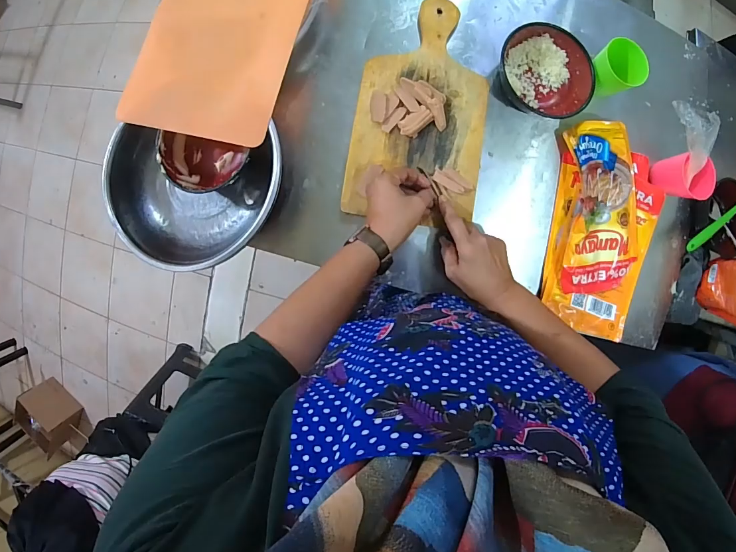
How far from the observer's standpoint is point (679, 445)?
10.33 inches

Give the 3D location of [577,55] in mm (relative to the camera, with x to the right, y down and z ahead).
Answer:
(306, -319, 474)

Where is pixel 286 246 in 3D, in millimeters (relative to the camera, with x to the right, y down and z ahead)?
(-121, -43, 598)

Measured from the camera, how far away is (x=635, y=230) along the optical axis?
0.549 m

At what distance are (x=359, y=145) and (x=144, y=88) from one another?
0.326 metres

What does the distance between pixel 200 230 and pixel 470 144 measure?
0.414 metres

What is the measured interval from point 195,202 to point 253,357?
0.324m

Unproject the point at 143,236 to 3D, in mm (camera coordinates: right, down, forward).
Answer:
(-324, -53, 522)

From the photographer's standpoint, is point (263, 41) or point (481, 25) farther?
point (481, 25)

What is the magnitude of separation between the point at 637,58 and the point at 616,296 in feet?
1.231

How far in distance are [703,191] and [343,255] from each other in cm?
54.0

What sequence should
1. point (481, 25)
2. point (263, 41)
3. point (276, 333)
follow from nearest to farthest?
point (276, 333)
point (263, 41)
point (481, 25)

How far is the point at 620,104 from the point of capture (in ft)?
1.733

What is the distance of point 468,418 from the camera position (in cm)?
21.8

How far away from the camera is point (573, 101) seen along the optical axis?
50.7 centimetres

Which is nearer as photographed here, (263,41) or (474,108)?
(263,41)

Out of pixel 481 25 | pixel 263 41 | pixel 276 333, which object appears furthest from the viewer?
pixel 481 25

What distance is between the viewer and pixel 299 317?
389 millimetres

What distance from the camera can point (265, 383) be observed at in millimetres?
338

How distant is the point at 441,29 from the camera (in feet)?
1.694

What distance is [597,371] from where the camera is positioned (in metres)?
0.382

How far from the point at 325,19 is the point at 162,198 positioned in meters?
0.378
